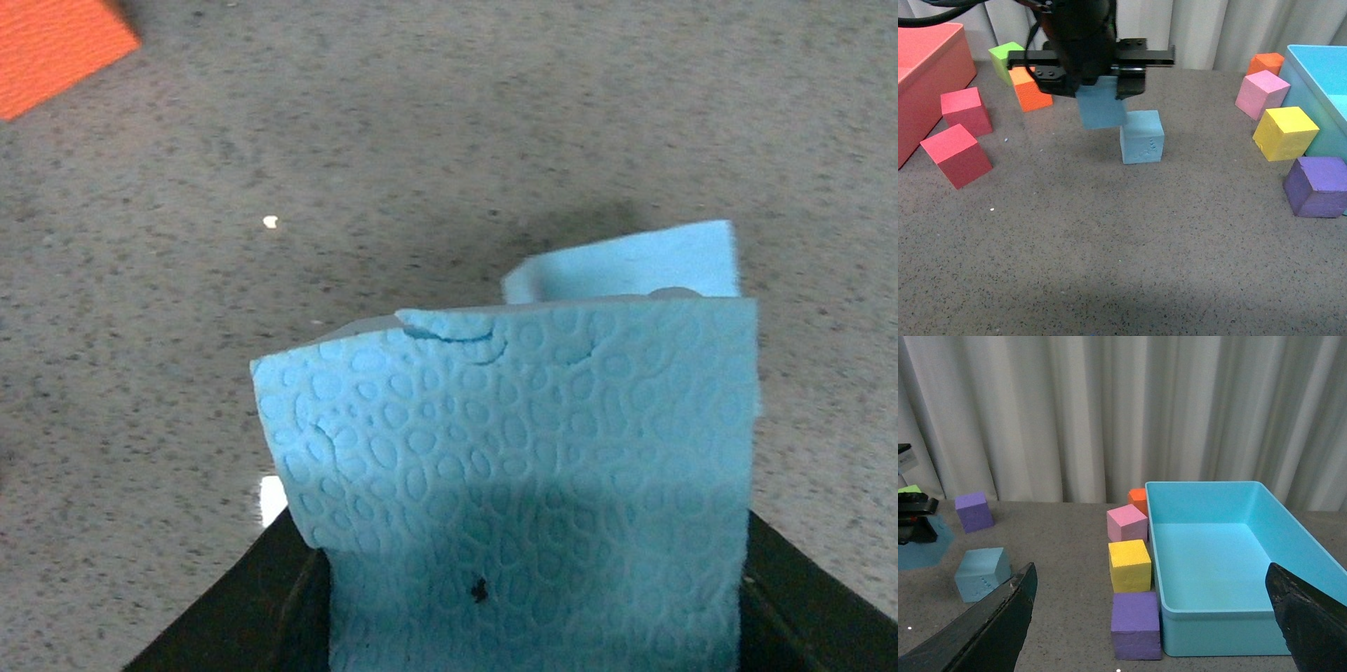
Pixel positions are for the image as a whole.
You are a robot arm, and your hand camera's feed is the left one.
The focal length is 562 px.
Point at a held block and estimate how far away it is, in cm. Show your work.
Pixel: (519, 461)
Edges: (285, 484), (750, 484)
Apparent size = 750 - 285 = 465 px
Real size ≈ 5.6 cm
Distance = focal length × real size / apparent size = 562 × 5.6 / 465 = 6.8 cm
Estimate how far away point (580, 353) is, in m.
0.066
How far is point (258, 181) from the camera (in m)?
0.213
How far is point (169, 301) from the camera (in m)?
0.208
